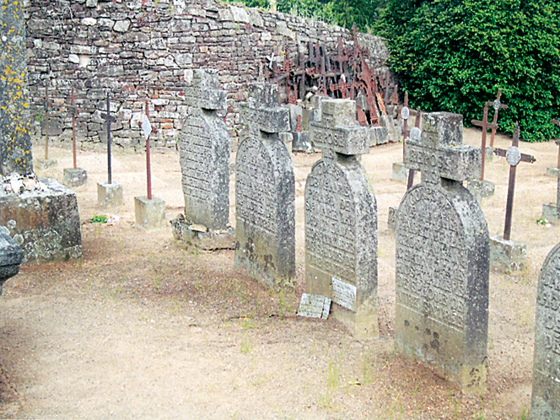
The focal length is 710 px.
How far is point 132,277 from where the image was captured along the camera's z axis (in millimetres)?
7138

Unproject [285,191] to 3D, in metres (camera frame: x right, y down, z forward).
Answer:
(0.05, -0.18, 6.81)

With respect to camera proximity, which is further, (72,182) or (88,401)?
(72,182)

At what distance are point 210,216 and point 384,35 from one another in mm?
13098

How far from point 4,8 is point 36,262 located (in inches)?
99.8

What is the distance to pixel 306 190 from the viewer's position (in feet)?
20.8

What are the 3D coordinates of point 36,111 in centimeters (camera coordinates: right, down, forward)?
(-513, -207, 1496)

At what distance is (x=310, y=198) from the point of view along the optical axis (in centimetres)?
631

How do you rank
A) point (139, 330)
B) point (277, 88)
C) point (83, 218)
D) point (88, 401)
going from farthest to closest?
1. point (83, 218)
2. point (277, 88)
3. point (139, 330)
4. point (88, 401)

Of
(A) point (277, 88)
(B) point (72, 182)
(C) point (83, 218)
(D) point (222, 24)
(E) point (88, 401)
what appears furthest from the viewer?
(D) point (222, 24)

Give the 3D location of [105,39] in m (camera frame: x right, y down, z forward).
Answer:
(-3.53, -3.45, 14.33)

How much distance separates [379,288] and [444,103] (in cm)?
1198

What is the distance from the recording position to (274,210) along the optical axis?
683 centimetres

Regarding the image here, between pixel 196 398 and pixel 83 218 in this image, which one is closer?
pixel 196 398

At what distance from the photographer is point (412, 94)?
1923 centimetres

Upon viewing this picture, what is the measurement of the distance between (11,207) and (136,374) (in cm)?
285

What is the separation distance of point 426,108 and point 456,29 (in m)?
2.28

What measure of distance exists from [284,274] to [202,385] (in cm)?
220

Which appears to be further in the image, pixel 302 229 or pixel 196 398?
pixel 302 229

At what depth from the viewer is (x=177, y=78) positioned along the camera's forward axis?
48.5 ft

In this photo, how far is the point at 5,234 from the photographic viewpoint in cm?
453

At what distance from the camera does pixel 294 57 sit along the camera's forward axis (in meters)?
16.8

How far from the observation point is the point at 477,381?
5.02 m
